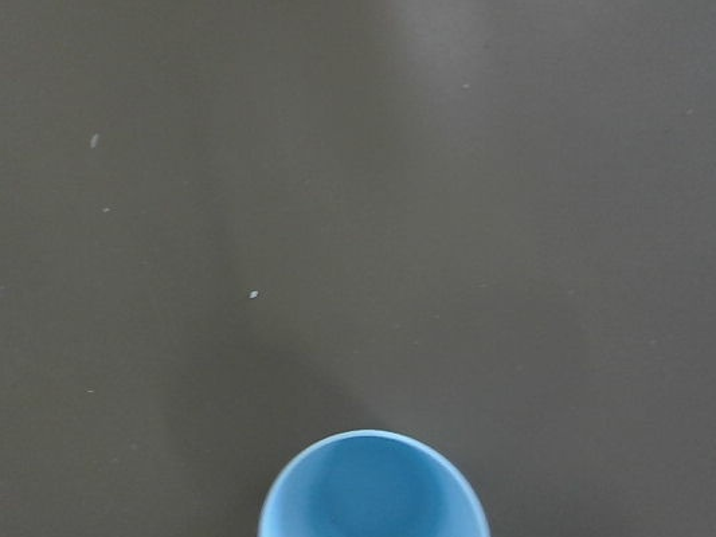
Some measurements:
Please verify whether the lens is less than 700 mm from the point at (521,402). Return a boolean.

true

What is the true 3D distance from the point at (312,51) to the point at (521,402), in mm?

Just about 202 mm.

Please compute the straight-line distance between the point at (336,274) and the point at (45,367). In mm, please.

Around 150 mm, point to point.

